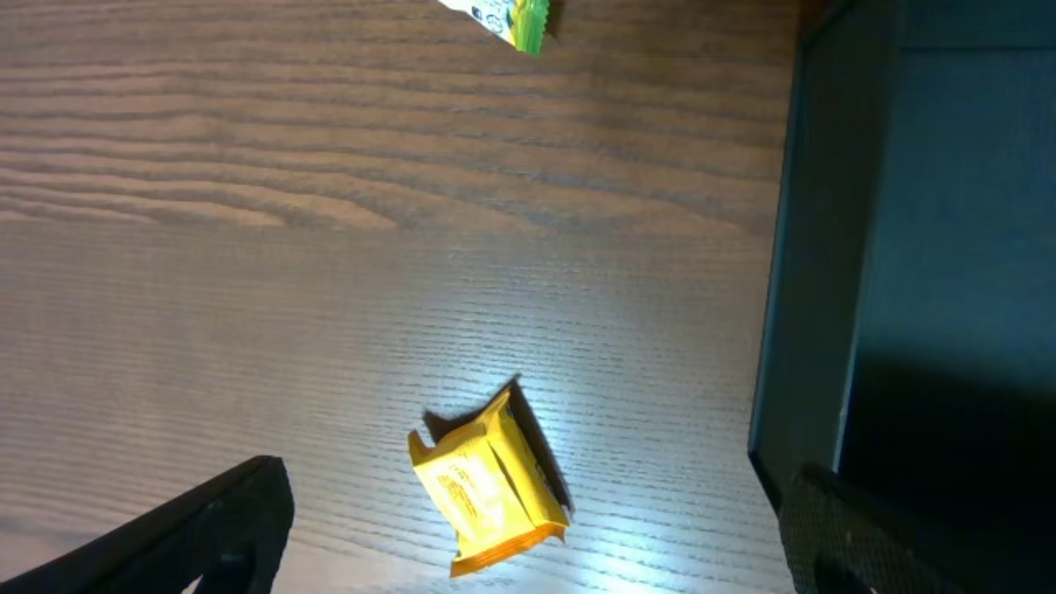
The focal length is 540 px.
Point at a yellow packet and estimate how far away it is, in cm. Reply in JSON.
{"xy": [482, 477], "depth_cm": 24.3}
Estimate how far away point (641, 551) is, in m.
0.264
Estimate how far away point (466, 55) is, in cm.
24.2
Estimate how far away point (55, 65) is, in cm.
27.9
